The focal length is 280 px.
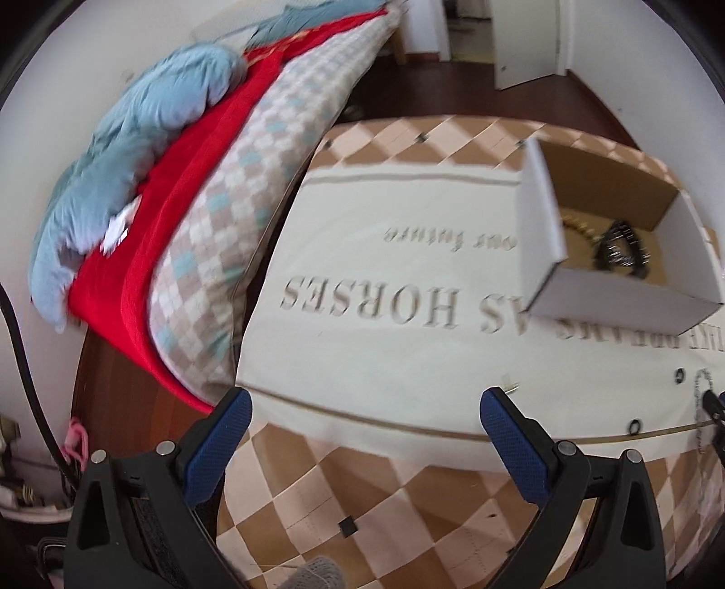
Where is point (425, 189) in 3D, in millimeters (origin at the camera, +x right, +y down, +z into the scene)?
(59, -114, 246)

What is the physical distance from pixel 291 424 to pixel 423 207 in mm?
214

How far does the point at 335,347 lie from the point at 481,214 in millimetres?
169

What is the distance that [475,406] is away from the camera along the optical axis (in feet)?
0.540

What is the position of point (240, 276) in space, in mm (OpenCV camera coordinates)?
(-151, -38, 314)

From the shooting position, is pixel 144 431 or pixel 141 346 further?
pixel 144 431

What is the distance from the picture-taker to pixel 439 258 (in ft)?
0.702

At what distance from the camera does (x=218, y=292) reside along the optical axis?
0.286m

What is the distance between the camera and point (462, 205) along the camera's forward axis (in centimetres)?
22.9

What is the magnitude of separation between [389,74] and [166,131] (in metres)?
1.557

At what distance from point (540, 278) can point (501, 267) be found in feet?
0.177

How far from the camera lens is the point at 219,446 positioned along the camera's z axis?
0.250 ft

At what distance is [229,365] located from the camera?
28.6cm

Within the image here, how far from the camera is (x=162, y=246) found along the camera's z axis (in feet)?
0.855

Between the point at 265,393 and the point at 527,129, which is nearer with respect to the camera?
the point at 265,393

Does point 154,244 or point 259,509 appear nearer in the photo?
point 259,509

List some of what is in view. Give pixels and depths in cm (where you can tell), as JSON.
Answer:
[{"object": "bed", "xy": [217, 181], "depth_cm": 31.3}, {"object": "box", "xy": [607, 271]}, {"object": "bead bracelet", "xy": [578, 229]}, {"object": "open door", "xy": [525, 41]}, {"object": "tiny earring", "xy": [509, 384]}]

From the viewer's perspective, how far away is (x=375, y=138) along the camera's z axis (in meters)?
0.299
